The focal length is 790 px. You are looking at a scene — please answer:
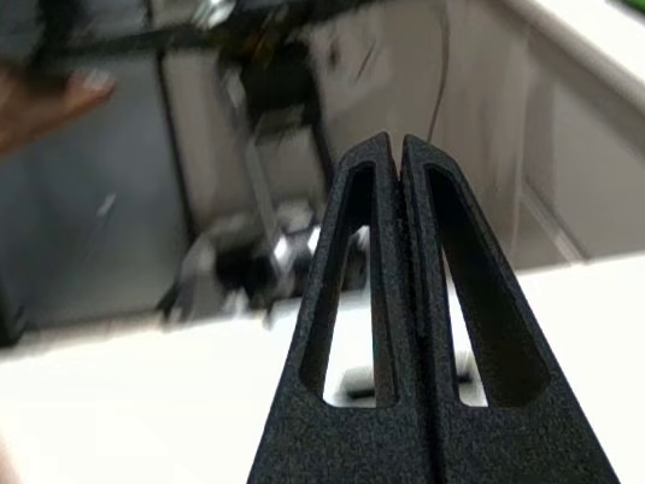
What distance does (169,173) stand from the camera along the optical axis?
1893 millimetres

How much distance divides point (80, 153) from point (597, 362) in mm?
1480

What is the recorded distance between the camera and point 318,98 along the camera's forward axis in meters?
1.470

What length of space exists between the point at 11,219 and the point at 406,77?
0.997 metres

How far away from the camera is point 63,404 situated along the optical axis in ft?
1.982

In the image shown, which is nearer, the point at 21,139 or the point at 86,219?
the point at 21,139

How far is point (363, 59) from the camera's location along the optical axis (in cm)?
177.0

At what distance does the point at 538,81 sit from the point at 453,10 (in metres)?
0.397

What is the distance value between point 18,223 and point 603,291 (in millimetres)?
1572

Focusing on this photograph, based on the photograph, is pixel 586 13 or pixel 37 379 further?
pixel 586 13

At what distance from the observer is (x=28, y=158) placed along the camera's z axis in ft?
5.892

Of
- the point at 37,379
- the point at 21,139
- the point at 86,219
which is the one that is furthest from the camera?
the point at 86,219

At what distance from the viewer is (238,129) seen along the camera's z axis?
4.763ft

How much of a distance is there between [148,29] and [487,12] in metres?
0.701

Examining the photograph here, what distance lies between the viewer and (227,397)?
0.588m

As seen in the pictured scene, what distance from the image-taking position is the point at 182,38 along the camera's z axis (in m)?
1.391

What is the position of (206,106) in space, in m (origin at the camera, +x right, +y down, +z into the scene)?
(-0.268, -0.316, 1.827)

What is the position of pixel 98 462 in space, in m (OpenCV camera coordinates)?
(-0.155, 0.152, 0.553)

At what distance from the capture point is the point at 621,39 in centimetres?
112.8

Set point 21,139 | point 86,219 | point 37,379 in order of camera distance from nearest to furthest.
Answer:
point 37,379 → point 21,139 → point 86,219

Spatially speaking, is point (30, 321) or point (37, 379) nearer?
point (37, 379)

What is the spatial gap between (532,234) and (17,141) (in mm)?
992

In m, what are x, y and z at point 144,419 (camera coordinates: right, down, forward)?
(-0.130, 0.129, 0.582)
